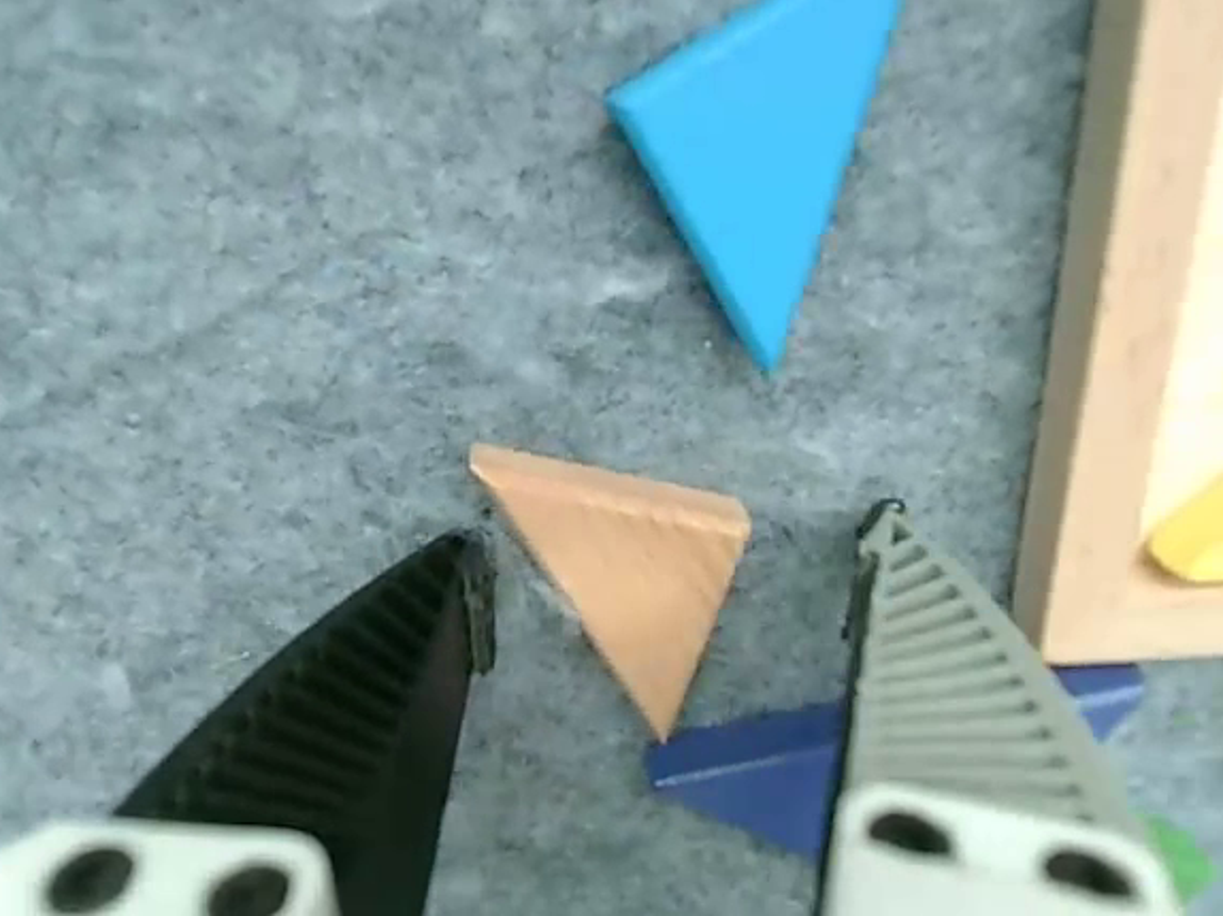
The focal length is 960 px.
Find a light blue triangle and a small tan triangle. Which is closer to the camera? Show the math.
Light blue triangle: at (772, 131), depth ≈ 9.5 cm
Small tan triangle: at (623, 561), depth ≈ 11.6 cm
Comparison: 9.5 < 11.6
Closer: light blue triangle
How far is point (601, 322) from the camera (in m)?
0.11
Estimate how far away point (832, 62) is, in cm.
9.2
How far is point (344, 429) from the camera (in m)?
0.12
